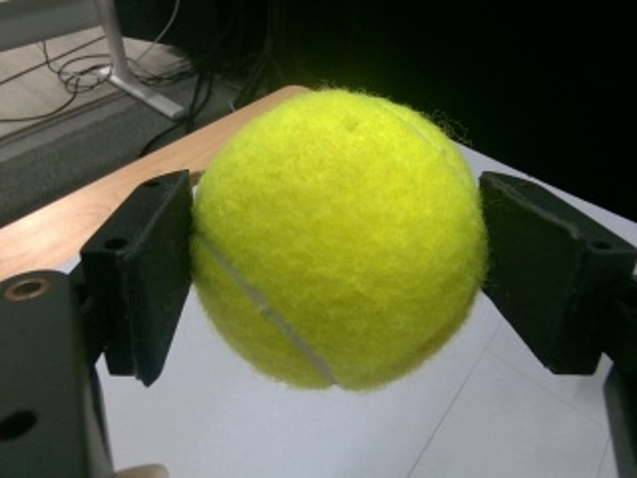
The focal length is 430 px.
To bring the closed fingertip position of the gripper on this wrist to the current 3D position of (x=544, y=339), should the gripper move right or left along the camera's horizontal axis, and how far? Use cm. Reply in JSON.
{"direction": "right", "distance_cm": 4.2}

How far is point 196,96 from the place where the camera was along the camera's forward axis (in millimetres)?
1842

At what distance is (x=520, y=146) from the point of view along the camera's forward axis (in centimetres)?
105.0

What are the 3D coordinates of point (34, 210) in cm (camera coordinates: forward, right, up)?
(131.0, -88.3, 9.0)

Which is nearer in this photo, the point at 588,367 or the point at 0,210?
the point at 588,367

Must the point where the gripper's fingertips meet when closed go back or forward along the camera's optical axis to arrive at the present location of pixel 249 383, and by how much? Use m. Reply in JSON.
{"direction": "forward", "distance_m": 0.187}

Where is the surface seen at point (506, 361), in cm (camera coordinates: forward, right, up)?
(32.9, 14.2, -9.2)

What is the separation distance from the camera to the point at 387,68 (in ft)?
4.475

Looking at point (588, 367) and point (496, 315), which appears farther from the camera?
point (496, 315)

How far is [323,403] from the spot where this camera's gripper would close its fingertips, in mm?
217

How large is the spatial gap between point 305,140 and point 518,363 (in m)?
0.321

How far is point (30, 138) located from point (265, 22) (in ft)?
3.171

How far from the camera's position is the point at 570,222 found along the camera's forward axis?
0.265ft

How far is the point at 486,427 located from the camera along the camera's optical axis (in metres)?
0.292

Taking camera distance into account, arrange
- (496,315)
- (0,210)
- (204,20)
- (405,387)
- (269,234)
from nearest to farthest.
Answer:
(269,234), (405,387), (496,315), (0,210), (204,20)

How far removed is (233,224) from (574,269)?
0.060 m

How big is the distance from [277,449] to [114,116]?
5.818ft

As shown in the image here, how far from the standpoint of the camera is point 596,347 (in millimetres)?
82

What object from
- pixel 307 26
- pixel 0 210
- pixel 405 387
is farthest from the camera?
pixel 307 26

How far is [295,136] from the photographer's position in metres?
0.070

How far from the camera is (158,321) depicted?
0.081 m

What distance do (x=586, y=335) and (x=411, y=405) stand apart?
0.236m

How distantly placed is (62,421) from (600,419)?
1.169 ft

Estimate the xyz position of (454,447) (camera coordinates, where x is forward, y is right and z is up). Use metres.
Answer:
(0.280, 0.088, -0.134)

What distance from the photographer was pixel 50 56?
6.571 feet

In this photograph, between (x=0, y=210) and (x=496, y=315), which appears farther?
(x=0, y=210)

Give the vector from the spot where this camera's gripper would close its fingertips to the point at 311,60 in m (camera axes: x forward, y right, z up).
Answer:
(1.424, -0.027, 0.629)
